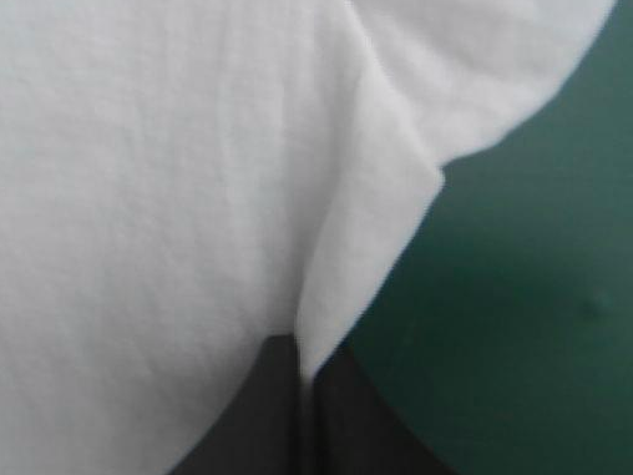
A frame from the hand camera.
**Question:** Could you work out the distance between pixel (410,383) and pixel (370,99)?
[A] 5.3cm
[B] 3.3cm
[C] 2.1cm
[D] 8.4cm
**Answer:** A

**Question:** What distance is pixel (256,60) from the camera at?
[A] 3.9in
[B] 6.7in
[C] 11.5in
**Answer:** A

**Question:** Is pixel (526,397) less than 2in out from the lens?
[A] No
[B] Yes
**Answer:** A

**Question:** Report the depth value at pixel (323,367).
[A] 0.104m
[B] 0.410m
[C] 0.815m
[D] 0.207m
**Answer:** A

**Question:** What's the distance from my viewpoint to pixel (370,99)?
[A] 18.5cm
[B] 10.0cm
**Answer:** B

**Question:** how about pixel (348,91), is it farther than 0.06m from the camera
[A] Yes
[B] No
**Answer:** A

